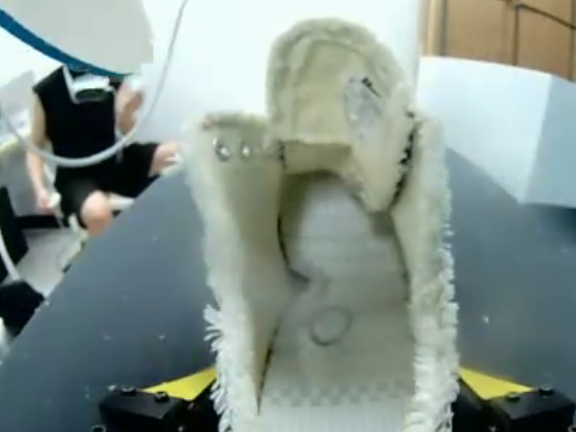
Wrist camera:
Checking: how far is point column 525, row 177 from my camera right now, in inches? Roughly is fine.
It's roughly 11 inches from the lens.

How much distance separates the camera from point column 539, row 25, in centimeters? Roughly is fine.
Somewhere near 96 centimeters.

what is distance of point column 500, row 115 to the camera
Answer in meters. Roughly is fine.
Estimated at 0.31 meters.

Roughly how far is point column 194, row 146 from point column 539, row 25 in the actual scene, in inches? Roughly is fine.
Just about 65 inches.

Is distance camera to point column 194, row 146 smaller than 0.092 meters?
No.

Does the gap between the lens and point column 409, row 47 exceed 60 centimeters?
Yes.

